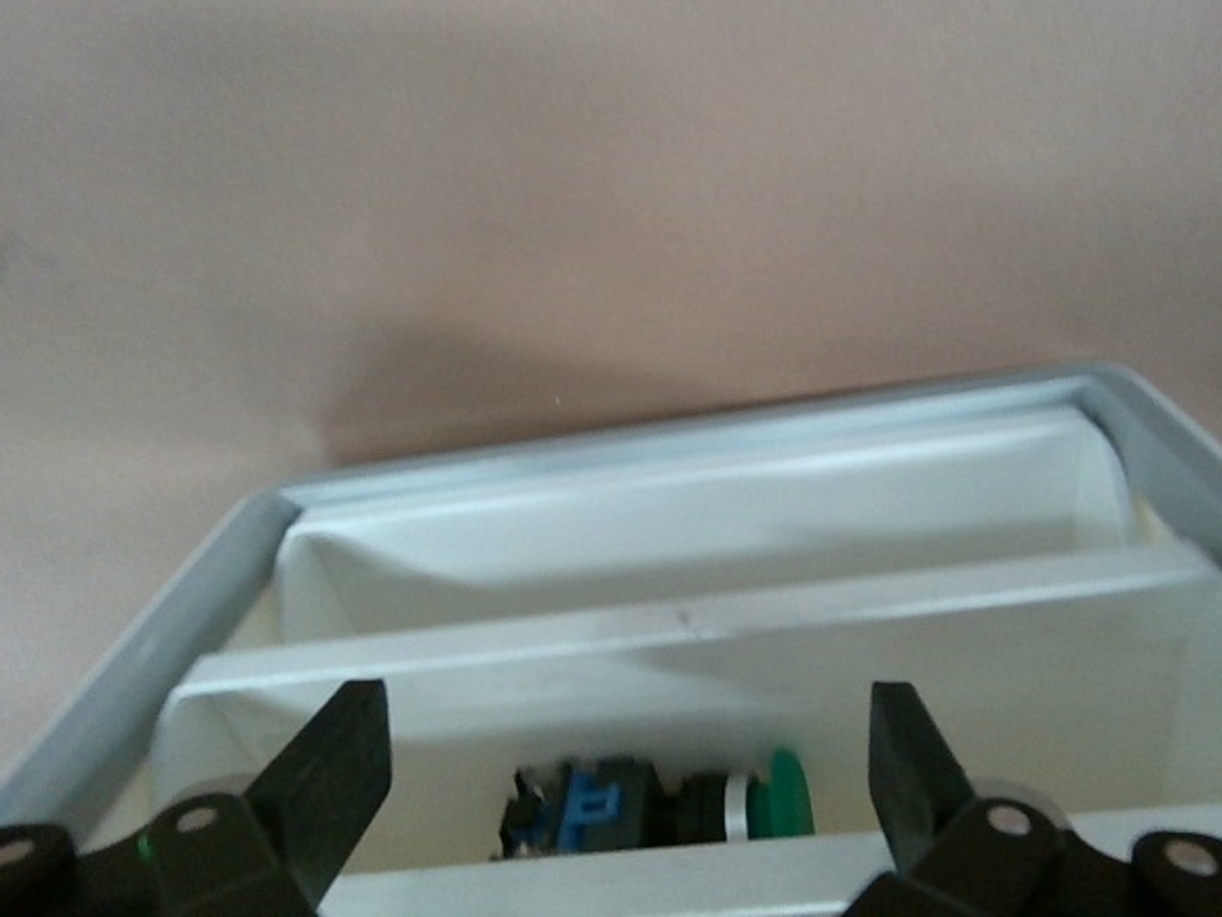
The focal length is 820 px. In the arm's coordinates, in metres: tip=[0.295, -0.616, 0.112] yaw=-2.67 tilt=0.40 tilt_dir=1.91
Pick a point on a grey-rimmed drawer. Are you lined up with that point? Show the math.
Grey-rimmed drawer: pixel (698, 441)
Where the gripper would land: (642, 629)
Gap right in the image ≈ 0.010 m
Gap up in the image ≈ 0.008 m
Image right, in the arm's axes = (cos(yaw), sin(yaw)) = (cos(-2.67), sin(-2.67)) = (-0.891, -0.454)
Image up, in the arm's axes = (-sin(yaw), cos(yaw)) = (0.454, -0.891)
Move = gap right × image right + gap up × image up = 0.010 × (-0.891, -0.454) + 0.008 × (0.454, -0.891) = (-0.005, -0.012) m
New position = tip + move = (0.295, -0.616) + (-0.005, -0.012) = (0.290, -0.628) m
Distance to move = √((-0.005)² + (-0.012)²) = 0.013 m
Lined up (within 0.02 m)? 0.013 < 0.02, so yes
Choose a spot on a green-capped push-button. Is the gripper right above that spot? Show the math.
Green-capped push-button: pixel (664, 802)
Where the gripper would land: (642, 629)
Gap right in the image ≈ 0.004 m
Gap up in the image ≈ -0.051 m
Image right, in the arm's axes = (cos(yaw), sin(yaw)) = (cos(-2.67), sin(-2.67)) = (-0.891, -0.454)
Image up, in the arm's axes = (-sin(yaw), cos(yaw)) = (0.454, -0.891)
Move = gap right × image right + gap up × image up = 0.004 × (-0.891, -0.454) + (-0.051) × (0.454, -0.891) = (-0.027, 0.044) m
New position = tip + move = (0.295, -0.616) + (-0.027, 0.044) = (0.268, -0.572) m
Distance to move = √((-0.027)² + 0.044²) = 0.052 m
Lined up (within 0.02 m)? 0.052 ≥ 0.02, so no
